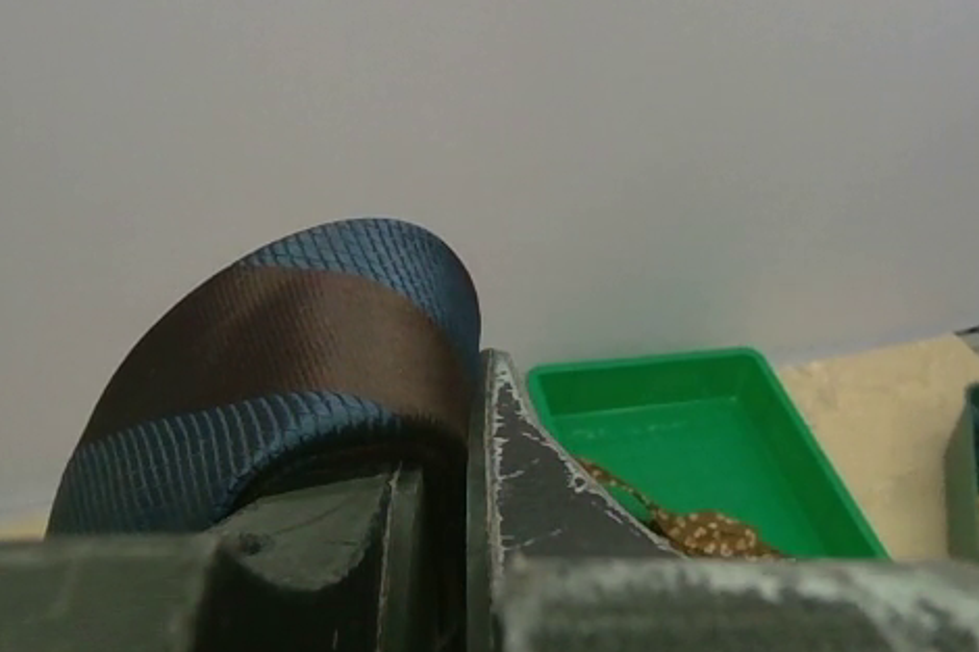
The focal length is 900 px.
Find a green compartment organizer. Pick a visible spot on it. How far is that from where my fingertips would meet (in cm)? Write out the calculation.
Where the fingertips would meet: at (463, 361), depth ≈ 14.8 cm
Green compartment organizer: at (682, 417), depth ≈ 90.1 cm
Ahead = object depth - fingertip depth = 90.1 - 14.8 = 75.3 cm
Right of the fingertips ≈ 18.2 cm
Down from the fingertips ≈ 18.1 cm
Distance = √(ahead² + right² + down²) = √(75.3² + 18.2² + 18.1²) = 79.6 cm
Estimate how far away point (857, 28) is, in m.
0.740
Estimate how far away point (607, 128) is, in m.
0.723
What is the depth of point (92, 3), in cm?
54.3
